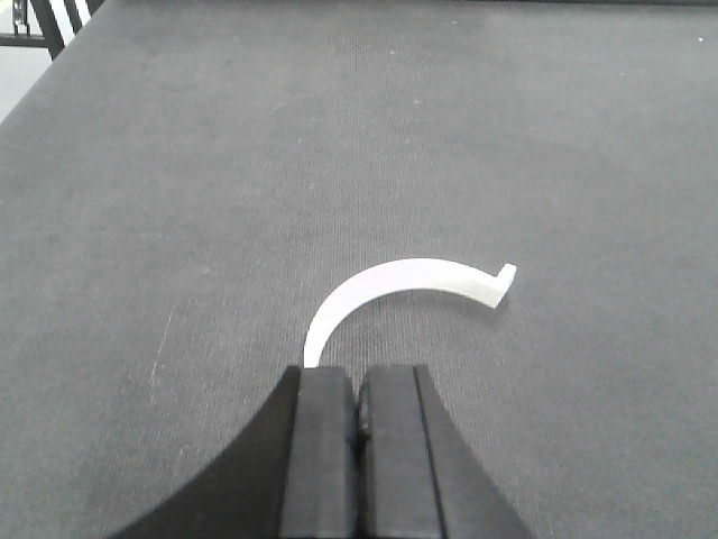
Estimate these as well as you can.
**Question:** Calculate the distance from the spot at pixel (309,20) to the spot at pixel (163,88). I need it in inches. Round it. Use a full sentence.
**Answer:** A straight line from the spot at pixel (309,20) to the spot at pixel (163,88) would be 9 in long.

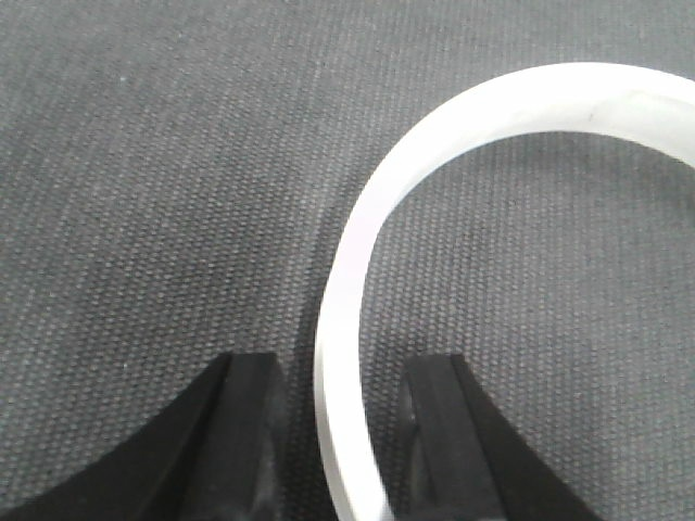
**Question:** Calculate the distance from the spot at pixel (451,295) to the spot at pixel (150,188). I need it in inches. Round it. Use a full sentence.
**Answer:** A straight line from the spot at pixel (451,295) to the spot at pixel (150,188) would be 3 in long.

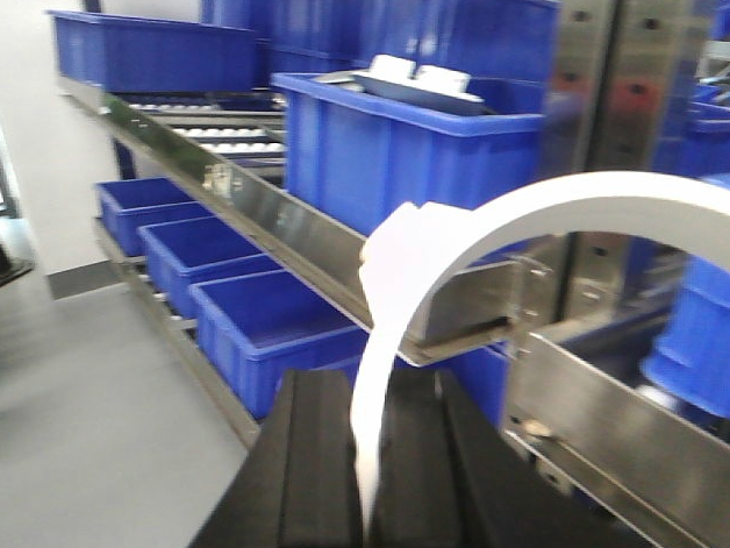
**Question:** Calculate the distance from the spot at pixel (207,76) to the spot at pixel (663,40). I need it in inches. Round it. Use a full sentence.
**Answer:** A straight line from the spot at pixel (207,76) to the spot at pixel (663,40) would be 49 in long.

